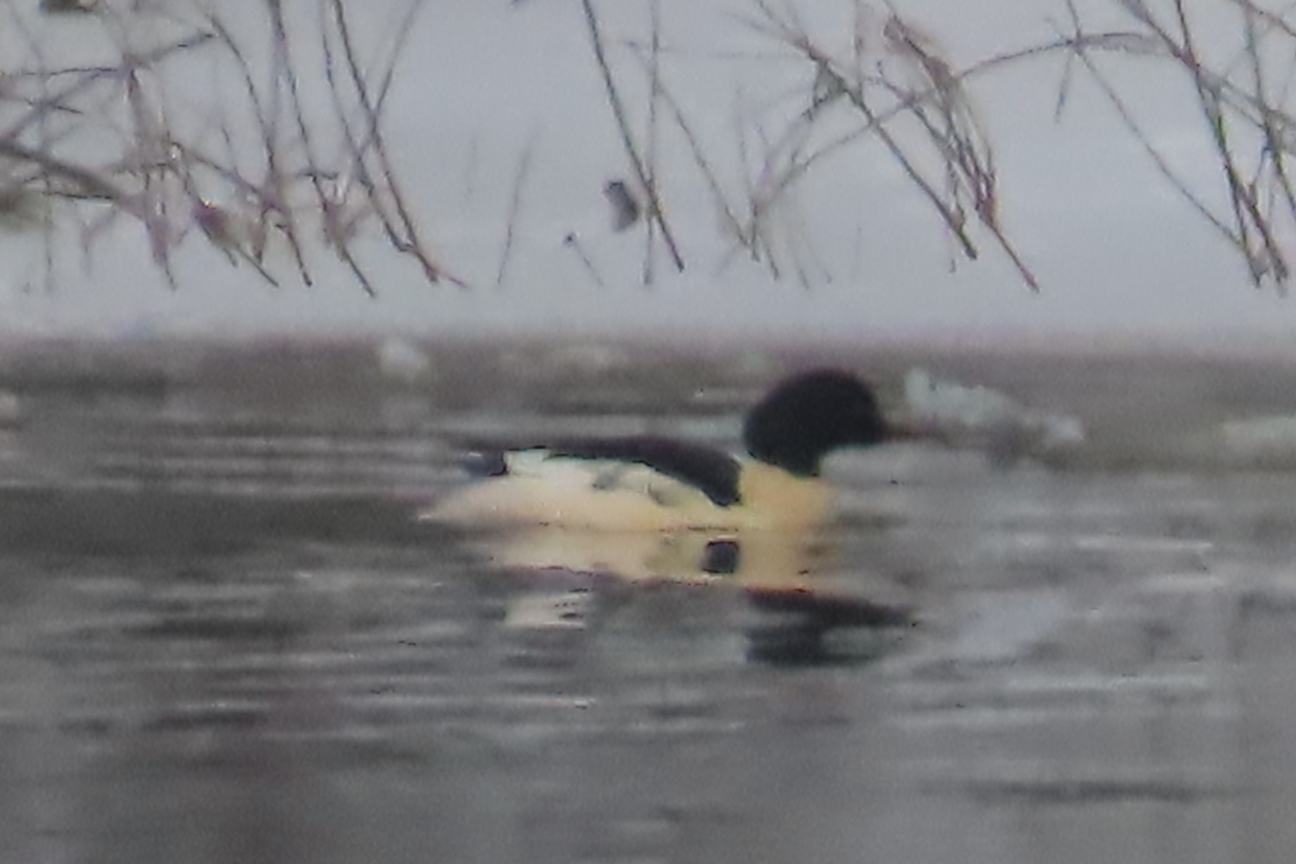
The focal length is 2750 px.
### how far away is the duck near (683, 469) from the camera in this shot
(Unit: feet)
About 10 feet.

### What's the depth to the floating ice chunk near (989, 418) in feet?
About 10 feet.

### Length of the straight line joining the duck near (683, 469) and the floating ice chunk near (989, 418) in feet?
About 1 foot.

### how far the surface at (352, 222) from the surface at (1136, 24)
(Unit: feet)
About 3 feet.

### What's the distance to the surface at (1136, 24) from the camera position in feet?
About 10 feet.

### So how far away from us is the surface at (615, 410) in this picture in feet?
About 10 feet.

